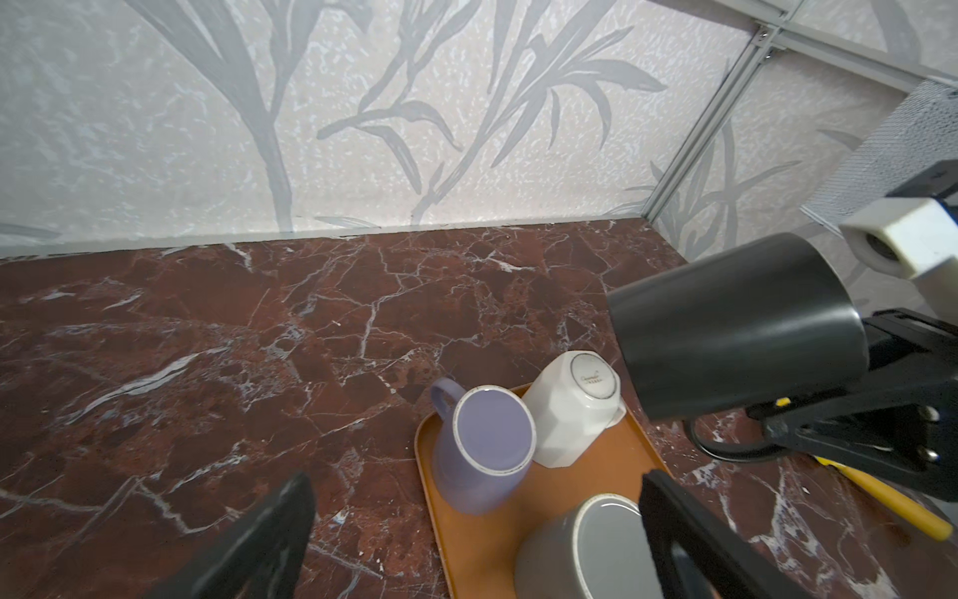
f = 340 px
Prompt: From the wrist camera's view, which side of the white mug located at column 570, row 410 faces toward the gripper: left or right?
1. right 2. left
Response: 2.

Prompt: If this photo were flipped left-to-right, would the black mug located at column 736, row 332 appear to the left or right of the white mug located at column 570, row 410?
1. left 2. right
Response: 1.

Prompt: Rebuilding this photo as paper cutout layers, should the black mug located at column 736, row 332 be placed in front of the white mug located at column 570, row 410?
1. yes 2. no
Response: 1.

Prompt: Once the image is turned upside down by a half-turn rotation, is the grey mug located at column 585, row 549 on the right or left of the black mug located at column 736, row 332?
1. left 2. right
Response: 2.

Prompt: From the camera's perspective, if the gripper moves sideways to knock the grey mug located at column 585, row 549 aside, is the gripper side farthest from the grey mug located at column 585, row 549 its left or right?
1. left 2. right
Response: 1.

